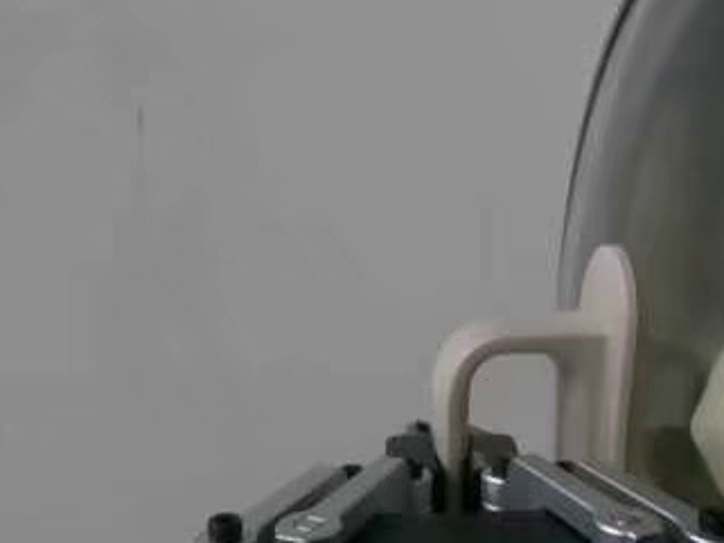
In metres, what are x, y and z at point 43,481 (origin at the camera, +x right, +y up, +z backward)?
(-0.204, -0.135, -0.490)

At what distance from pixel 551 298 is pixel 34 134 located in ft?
1.122

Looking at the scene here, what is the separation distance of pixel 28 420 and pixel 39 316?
67mm

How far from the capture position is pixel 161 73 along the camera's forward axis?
1.540 feet

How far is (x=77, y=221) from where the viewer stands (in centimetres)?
47.7

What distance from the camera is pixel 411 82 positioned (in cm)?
46.6

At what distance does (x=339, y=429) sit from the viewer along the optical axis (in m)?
0.483

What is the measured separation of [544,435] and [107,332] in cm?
28.9

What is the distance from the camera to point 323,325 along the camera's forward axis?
47.8cm

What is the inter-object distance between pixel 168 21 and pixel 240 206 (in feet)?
0.402

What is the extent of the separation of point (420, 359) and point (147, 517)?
0.205 meters

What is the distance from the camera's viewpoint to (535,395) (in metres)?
0.476

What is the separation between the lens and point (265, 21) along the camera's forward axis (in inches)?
18.33

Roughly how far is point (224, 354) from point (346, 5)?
0.233 meters

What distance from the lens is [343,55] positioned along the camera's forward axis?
466mm

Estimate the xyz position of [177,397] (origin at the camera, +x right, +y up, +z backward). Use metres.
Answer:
(-0.118, -0.081, -0.484)

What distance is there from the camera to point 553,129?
1.530 ft

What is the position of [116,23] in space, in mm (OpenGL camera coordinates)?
(-152, 154, -468)
